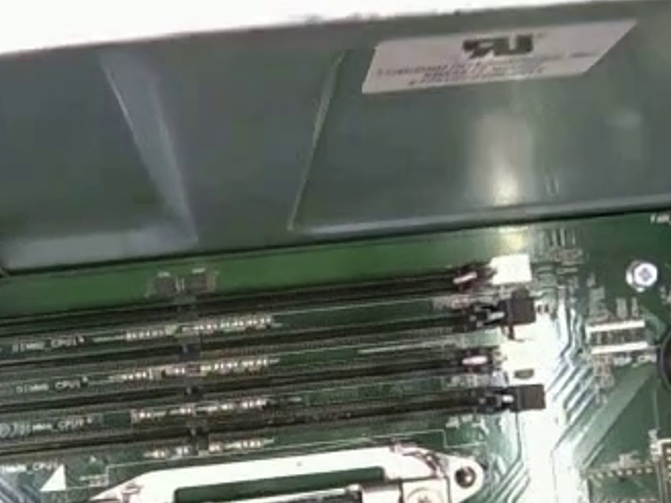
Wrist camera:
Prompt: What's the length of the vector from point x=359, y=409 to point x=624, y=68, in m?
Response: 0.113 m.

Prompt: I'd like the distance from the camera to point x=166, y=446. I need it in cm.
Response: 19.6 cm.

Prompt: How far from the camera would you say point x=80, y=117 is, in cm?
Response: 11.0 cm.

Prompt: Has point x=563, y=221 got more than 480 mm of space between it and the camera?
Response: No.

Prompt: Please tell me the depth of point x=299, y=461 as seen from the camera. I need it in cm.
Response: 19.8 cm.

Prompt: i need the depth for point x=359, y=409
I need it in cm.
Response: 20.3 cm.

